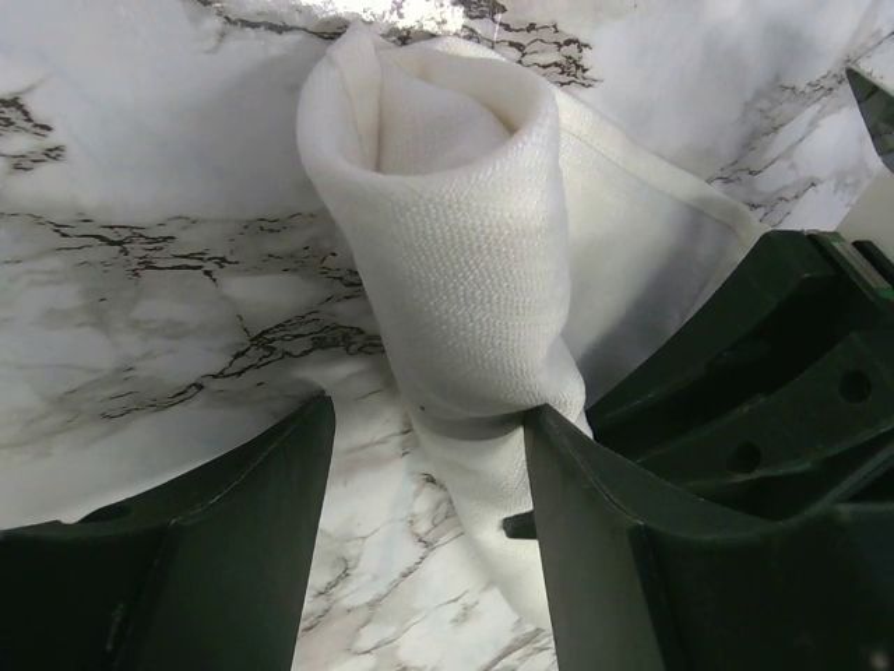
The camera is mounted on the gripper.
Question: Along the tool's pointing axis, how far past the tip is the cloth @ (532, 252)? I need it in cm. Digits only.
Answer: 0.5

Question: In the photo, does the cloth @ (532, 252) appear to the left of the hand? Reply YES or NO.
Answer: NO

